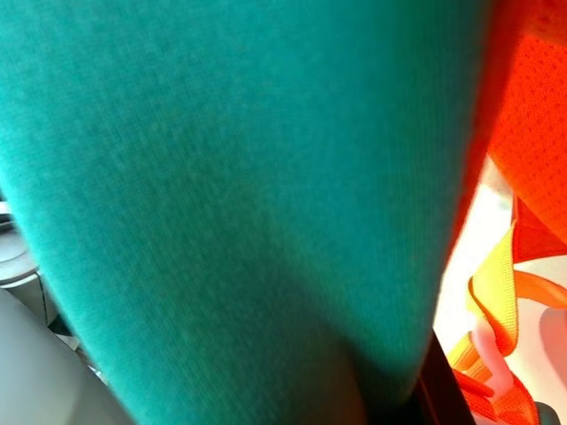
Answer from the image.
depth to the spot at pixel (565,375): 21.1 centimetres.
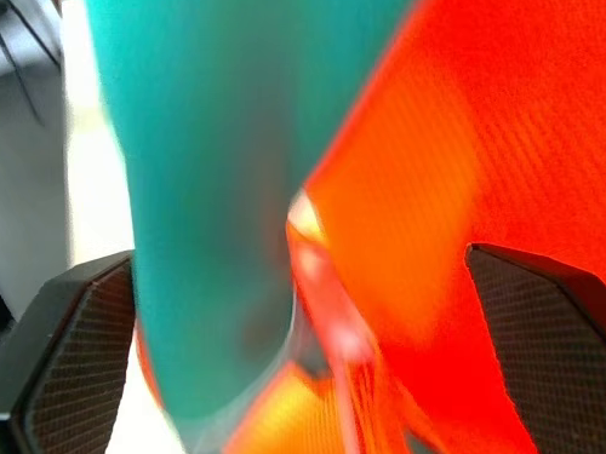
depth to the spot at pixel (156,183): 7.8 centimetres.
